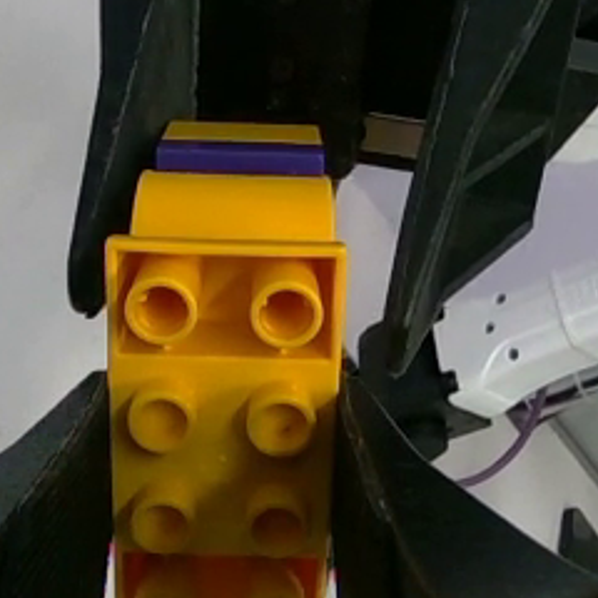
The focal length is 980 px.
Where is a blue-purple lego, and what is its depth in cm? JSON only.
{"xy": [247, 158], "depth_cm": 15.7}
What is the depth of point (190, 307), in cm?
12.5
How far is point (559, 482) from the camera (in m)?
1.011
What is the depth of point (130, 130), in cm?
17.9
